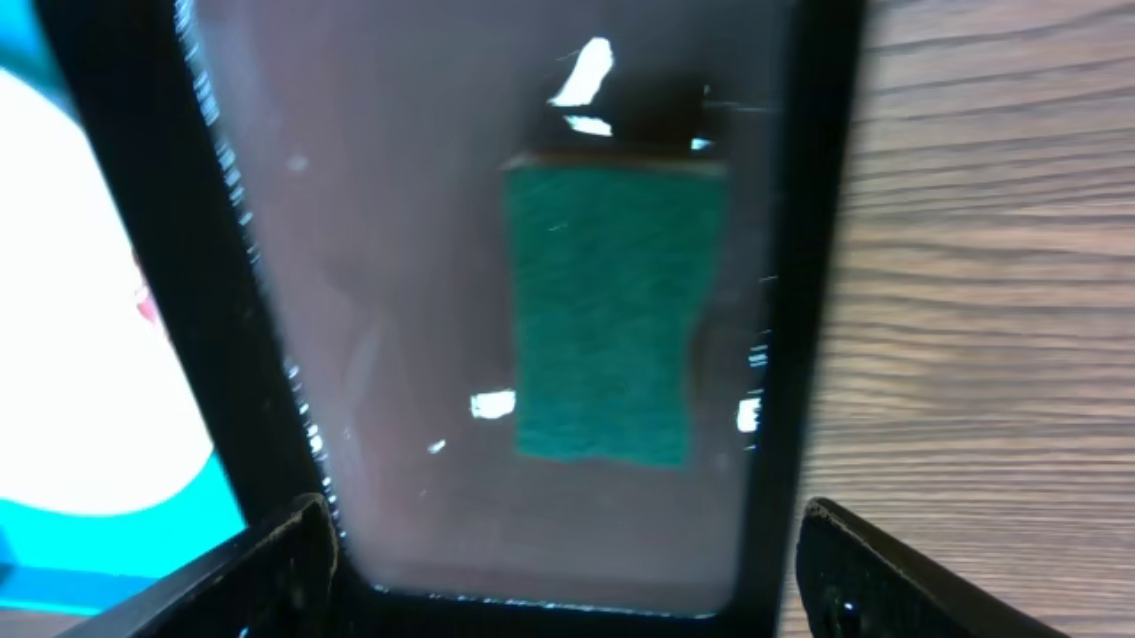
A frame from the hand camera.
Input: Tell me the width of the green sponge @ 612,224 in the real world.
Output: Roughly 6.1 centimetres
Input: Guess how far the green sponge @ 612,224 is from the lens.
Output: Roughly 17.8 centimetres
